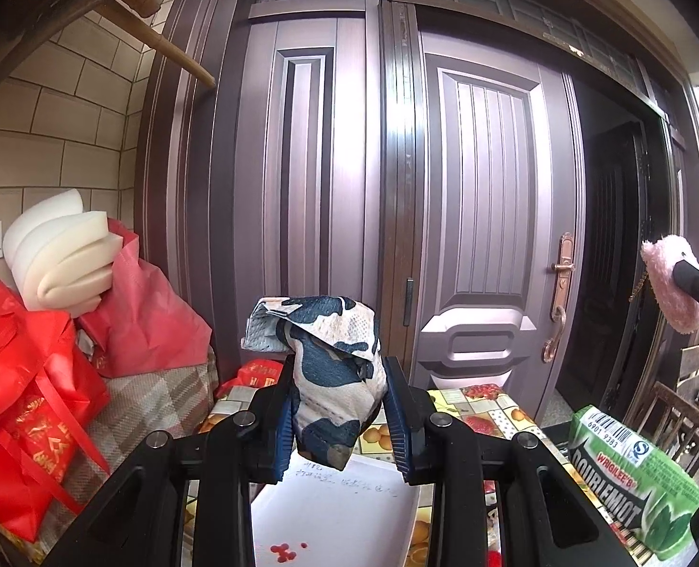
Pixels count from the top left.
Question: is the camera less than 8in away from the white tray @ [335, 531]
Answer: No.

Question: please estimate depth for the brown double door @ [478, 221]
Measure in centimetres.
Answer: 94.9cm, roughly.

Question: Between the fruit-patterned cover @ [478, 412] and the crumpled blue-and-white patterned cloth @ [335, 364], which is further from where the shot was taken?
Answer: It would be the fruit-patterned cover.

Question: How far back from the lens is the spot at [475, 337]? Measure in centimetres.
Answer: Depth: 103.2cm.

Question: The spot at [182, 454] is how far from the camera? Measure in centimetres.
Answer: That's 6.0cm.

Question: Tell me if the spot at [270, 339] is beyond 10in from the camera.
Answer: No.

